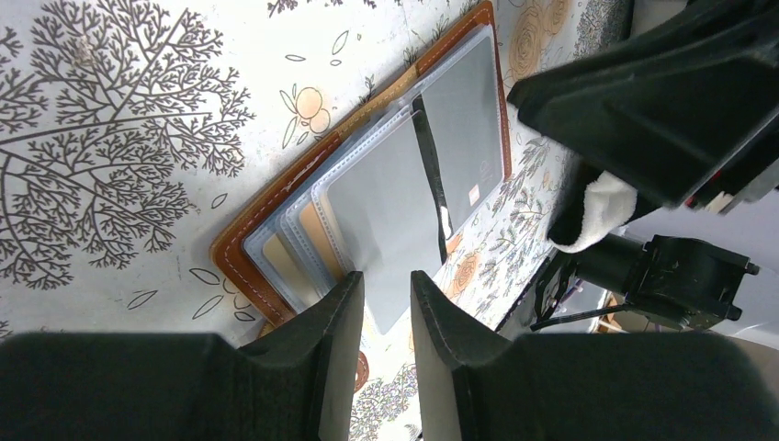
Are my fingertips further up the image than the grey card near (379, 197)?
no
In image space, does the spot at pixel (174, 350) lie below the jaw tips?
yes
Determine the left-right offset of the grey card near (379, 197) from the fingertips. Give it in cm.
left: 0.2
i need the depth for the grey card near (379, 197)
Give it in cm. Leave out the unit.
15.2
